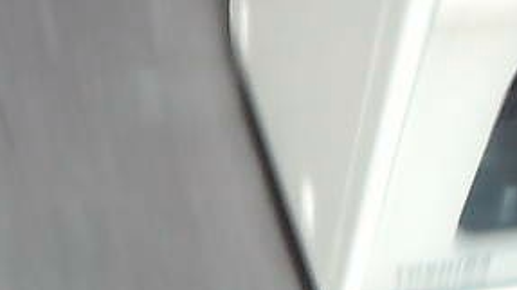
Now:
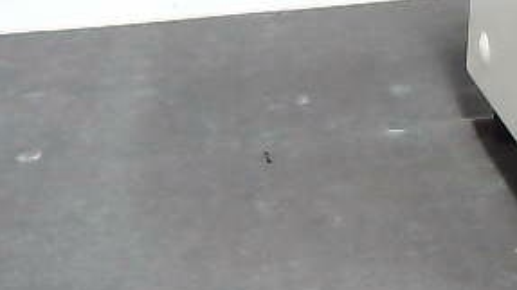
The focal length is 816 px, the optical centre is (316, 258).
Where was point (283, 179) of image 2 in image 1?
[18, 155]
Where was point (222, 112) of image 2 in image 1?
out of view
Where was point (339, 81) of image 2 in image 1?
out of view
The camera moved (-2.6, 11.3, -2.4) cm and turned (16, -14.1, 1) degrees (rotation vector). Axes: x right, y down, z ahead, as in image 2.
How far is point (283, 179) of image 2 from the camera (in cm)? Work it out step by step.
In image 1: (18, 155)
Lens distortion: small
Corrected for the turn = (18, 155) rotated by (-16, 14.1, -1) degrees = (231, 388)
Disparity in y = 388 - 179 = 209 px
Pixels from centre = 388 - 258 = 130 px
Depth = (focal length × move down - pixels from centre × move ahead) / disparity = (816 × 11.3 - 130 × (-2.4)) / 209 = (9220.8 - (-312)) / 209 = 9532.8 / 209 = 45.6 cm
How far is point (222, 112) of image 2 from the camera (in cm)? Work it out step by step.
In image 1: out of view, so can't triangulate
Depth ≈ 53.7 cm
